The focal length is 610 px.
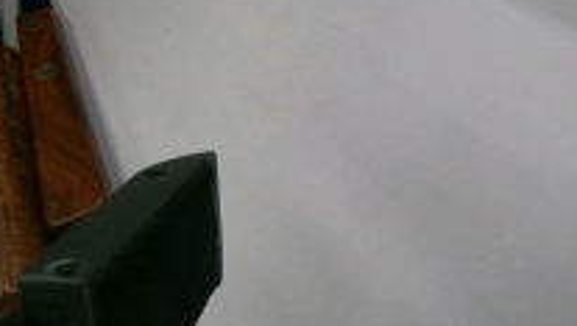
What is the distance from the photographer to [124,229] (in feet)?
0.247

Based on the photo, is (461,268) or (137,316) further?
(461,268)

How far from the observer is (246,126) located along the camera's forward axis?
0.584ft

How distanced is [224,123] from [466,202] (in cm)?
7.4

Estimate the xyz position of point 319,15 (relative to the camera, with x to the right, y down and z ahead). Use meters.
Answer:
(0.011, -0.050, 0.205)

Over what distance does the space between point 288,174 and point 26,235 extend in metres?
0.062

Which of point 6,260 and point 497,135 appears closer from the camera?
point 6,260

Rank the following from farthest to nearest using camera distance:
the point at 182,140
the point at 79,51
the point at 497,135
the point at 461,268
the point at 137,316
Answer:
the point at 79,51 → the point at 182,140 → the point at 497,135 → the point at 461,268 → the point at 137,316

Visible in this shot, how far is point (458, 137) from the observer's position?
0.161m

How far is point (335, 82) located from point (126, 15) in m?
0.086

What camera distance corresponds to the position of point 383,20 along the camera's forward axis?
197 mm

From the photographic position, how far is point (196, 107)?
0.615 ft

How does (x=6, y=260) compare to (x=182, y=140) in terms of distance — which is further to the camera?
(x=182, y=140)

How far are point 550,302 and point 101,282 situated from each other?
9.9 cm

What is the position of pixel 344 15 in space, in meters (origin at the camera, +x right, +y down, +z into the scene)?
(0.019, -0.050, 0.203)

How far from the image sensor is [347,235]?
149 millimetres

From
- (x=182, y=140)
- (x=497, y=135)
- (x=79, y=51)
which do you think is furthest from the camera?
(x=79, y=51)

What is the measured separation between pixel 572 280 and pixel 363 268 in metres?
0.048

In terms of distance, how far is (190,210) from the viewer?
0.086 m

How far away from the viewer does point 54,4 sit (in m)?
0.236

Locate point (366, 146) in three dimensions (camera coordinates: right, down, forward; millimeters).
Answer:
(22, -5, 165)

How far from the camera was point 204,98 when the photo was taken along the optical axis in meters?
0.189

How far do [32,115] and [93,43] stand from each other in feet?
0.140
